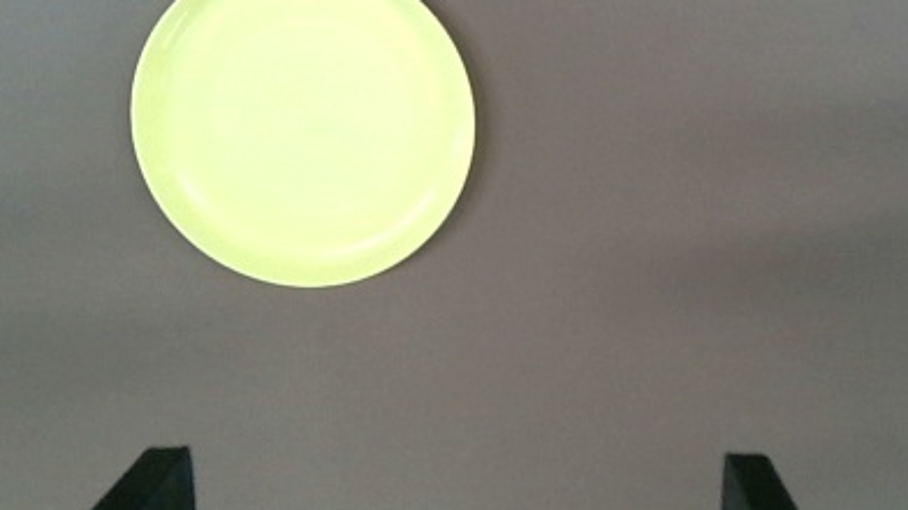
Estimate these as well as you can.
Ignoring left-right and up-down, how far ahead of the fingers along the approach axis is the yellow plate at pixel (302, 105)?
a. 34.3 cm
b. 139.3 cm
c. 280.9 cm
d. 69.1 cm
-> a. 34.3 cm
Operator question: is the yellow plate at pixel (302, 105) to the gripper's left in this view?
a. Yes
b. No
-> a. Yes
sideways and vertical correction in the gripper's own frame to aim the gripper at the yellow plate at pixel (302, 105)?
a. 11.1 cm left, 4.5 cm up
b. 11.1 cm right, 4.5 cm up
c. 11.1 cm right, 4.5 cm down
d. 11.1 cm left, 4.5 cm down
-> a. 11.1 cm left, 4.5 cm up
